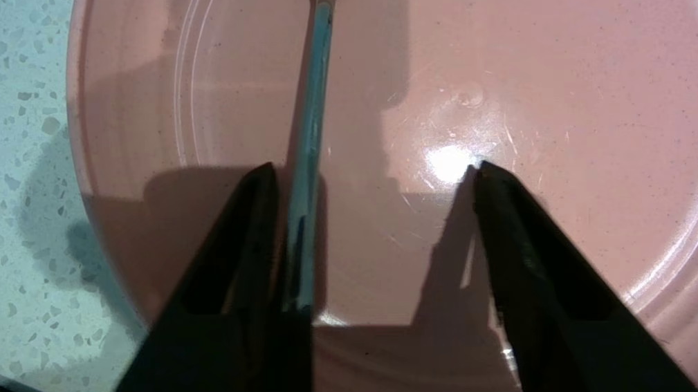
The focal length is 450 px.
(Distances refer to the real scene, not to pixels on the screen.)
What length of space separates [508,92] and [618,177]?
42mm

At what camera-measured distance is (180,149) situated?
0.128 m

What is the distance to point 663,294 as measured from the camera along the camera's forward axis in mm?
138

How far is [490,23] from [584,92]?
36 millimetres

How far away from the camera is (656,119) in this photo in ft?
0.459

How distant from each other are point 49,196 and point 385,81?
0.348ft

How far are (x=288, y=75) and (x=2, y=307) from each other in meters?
0.110

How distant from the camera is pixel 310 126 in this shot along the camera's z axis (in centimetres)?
12.7

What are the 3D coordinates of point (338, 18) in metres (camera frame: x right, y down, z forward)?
(-0.004, -0.052, 0.134)

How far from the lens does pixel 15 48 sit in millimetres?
130

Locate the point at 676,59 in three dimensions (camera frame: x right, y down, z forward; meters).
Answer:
(0.099, -0.041, 0.141)

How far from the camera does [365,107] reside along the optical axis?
137 mm

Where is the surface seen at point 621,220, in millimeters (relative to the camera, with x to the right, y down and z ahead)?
(82, 8, 139)

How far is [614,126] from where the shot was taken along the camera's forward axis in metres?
0.139

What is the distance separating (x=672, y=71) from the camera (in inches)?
5.54

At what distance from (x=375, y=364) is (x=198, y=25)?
11.1cm

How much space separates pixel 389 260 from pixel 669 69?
10.3 cm

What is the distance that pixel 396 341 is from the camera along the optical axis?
0.439ft
